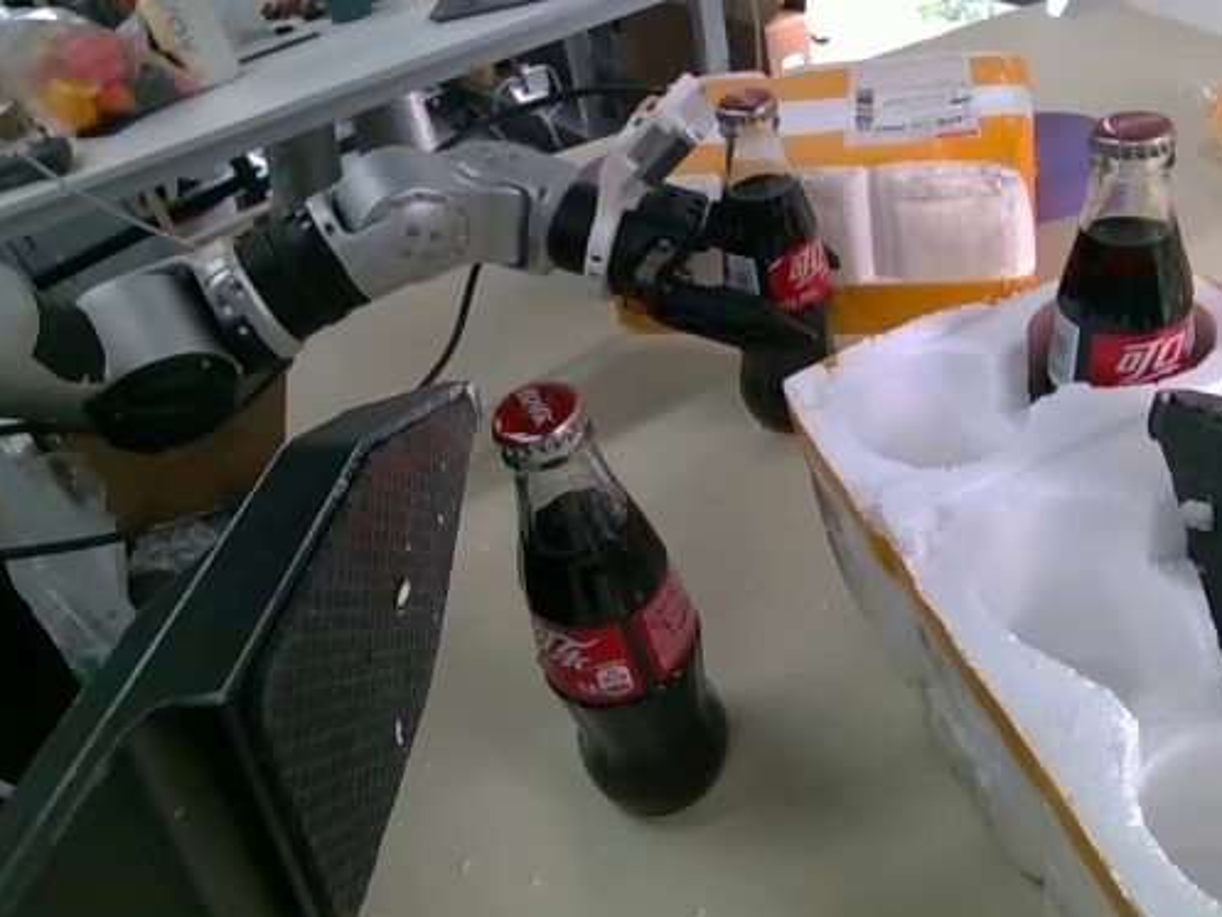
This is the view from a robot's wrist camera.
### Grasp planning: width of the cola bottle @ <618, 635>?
4.7 cm

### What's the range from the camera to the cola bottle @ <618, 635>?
29.9 cm

